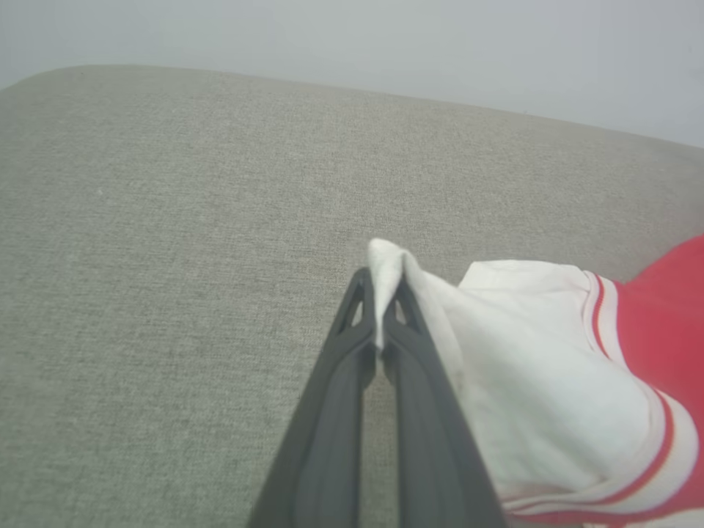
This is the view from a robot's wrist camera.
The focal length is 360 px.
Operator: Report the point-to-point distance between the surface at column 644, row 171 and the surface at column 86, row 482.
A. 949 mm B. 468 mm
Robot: B
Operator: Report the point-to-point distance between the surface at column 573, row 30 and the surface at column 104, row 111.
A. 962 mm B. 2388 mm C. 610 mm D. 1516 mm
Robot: C
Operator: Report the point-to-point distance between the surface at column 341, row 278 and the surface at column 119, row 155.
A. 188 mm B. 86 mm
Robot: A
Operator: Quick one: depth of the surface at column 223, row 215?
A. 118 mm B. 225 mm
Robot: B
